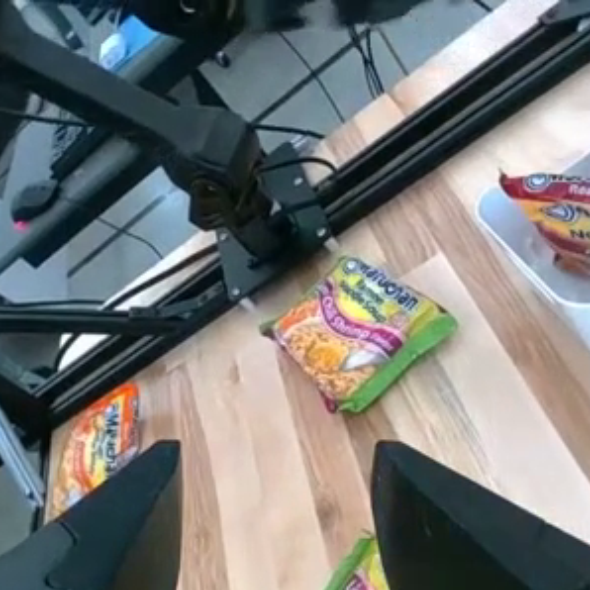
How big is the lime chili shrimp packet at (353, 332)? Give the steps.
Real span: about 10.6 cm
Endpoints: (306, 372), (406, 288)
Span in the image = sqrt((406 - 306)^2 + (372 - 288)^2) = 131 px
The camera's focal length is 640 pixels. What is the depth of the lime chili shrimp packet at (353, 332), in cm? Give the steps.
Distance = focal length * real span / span in the image = 640 * 10.6 / 131 = 51.8 cm
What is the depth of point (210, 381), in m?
0.66
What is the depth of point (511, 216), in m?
0.45
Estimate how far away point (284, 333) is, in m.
0.58
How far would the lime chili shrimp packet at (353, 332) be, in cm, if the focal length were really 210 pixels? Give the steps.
Distance = focal length * real span / span in the image = 210 * 10.6 / 131 = 17.0 cm
